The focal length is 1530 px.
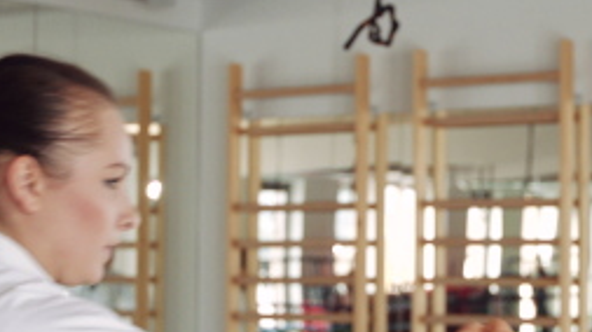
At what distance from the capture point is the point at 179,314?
8010 mm

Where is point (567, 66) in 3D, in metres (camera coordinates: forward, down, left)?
(6.79, -0.44, -1.21)

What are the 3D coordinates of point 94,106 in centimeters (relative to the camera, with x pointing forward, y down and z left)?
(162, -6, 21)

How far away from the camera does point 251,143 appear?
305 inches

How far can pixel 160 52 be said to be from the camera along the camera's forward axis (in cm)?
799

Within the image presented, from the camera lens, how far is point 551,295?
279 inches

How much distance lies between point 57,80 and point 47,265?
192mm

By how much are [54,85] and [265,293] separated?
634 centimetres

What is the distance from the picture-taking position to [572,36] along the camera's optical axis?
22.8 feet

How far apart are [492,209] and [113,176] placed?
18.5 feet

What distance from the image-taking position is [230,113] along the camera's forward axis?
7758 mm

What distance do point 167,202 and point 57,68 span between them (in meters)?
6.45

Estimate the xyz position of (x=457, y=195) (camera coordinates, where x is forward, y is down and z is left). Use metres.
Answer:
(7.31, 0.14, -0.77)

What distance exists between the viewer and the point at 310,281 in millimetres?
7565

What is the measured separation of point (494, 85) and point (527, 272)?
0.89m

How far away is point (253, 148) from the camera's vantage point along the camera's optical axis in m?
7.76

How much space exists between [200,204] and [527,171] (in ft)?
6.26

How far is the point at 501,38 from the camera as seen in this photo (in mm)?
7127
